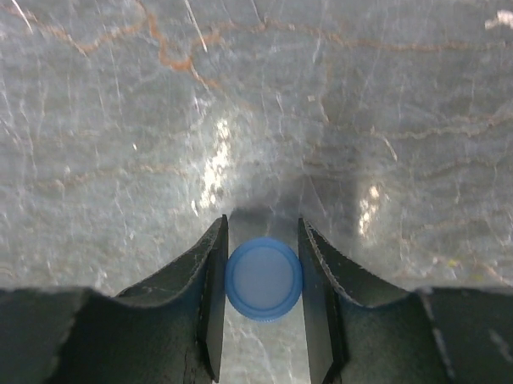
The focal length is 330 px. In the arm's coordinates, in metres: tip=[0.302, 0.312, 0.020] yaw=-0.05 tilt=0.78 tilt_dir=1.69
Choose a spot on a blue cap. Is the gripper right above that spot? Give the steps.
Blue cap: pixel (264, 281)
Where the gripper would land: (265, 227)
Error right in the image ~ 0.003 m
Error up in the image ~ -0.018 m
Image right, in the arm's axes = (cos(yaw), sin(yaw)) = (cos(-0.05), sin(-0.05)) = (0.999, -0.050)
Image up, in the arm's axes = (-sin(yaw), cos(yaw)) = (0.050, 0.999)
Move = error right * image right + error up * image up = 0.003 * (0.999, -0.050) + (-0.018) * (0.050, 0.999) = (0.002, -0.018) m
New position = tip + move = (0.302, 0.312) + (0.002, -0.018) = (0.304, 0.294) m
Distance to move = sqrt(0.002**2 + (-0.018)**2) = 0.018 m
Lined up (within 0.02 m)? 0.018 < 0.02, so yes
